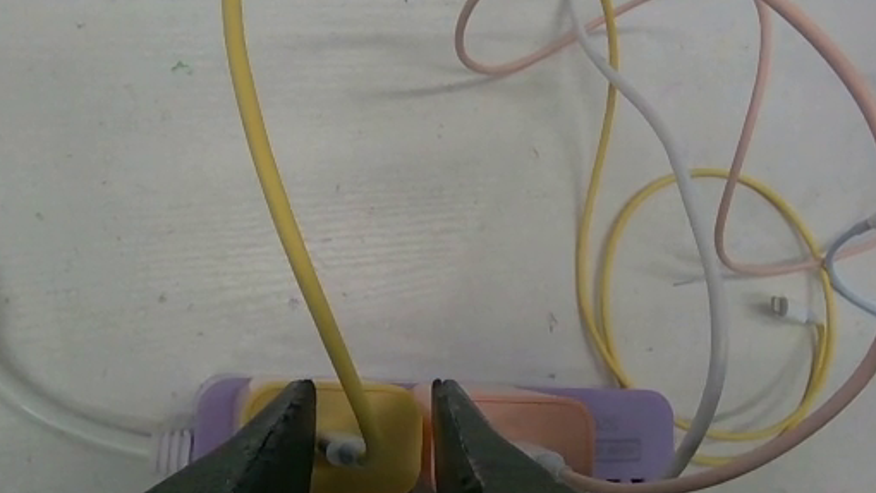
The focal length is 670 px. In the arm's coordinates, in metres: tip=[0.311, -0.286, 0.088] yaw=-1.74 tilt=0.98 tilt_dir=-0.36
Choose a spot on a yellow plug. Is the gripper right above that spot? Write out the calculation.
Yellow plug: at (387, 442)
Going straight down, the gripper lands at: (366, 392)
Error right in the image ≈ 0.005 m
Error up in the image ≈ -0.012 m
Image right, in the arm's axes = (cos(yaw), sin(yaw)) = (cos(-1.74), sin(-1.74)) = (-0.168, -0.986)
Image up, in the arm's axes = (-sin(yaw), cos(yaw)) = (0.986, -0.168)
Move = error right · image right + error up · image up = 0.005 · (-0.168, -0.986) + (-0.012) · (0.986, -0.168) = (-0.013, -0.003) m
New position = tip + move = (0.311, -0.286) + (-0.013, -0.003) = (0.298, -0.289) m
Length of the move = √((-0.013)² + (-0.003)²) = 0.013 m
Lined up (within 0.02 m)? 0.013 < 0.02, so yes
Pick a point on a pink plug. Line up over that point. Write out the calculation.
Pink plug: at (512, 419)
Going straight down, the gripper lands at: (366, 392)
Error right in the image ≈ 0.037 m
Error up in the image ≈ -0.008 m
Image right, in the arm's axes = (cos(yaw), sin(yaw)) = (cos(-1.74), sin(-1.74)) = (-0.168, -0.986)
Image up, in the arm's axes = (-sin(yaw), cos(yaw)) = (0.986, -0.168)
Move = error right · image right + error up · image up = 0.037 · (-0.168, -0.986) + (-0.008) · (0.986, -0.168) = (-0.014, -0.035) m
New position = tip + move = (0.311, -0.286) + (-0.014, -0.035) = (0.297, -0.321) m
Length of the move = √((-0.014)² + (-0.035)²) = 0.038 m
Lined up before moving (within 0.02 m)? 0.038 ≥ 0.02, so no
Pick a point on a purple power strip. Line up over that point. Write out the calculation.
Purple power strip: at (627, 419)
Going straight down, the gripper lands at: (366, 392)
Error right in the image ≈ 0.100 m
Error up in the image ≈ -0.012 m
Image right, in the arm's axes = (cos(yaw), sin(yaw)) = (cos(-1.74), sin(-1.74)) = (-0.168, -0.986)
Image up, in the arm's axes = (-sin(yaw), cos(yaw)) = (0.986, -0.168)
Move = error right · image right + error up · image up = 0.100 · (-0.168, -0.986) + (-0.012) · (0.986, -0.168) = (-0.029, -0.097) m
New position = tip + move = (0.311, -0.286) + (-0.029, -0.097) = (0.282, -0.383) m
Length of the move = √((-0.029)² + (-0.097)²) = 0.101 m
Lined up before moving (within 0.02 m)? 0.101 ≥ 0.02, so no
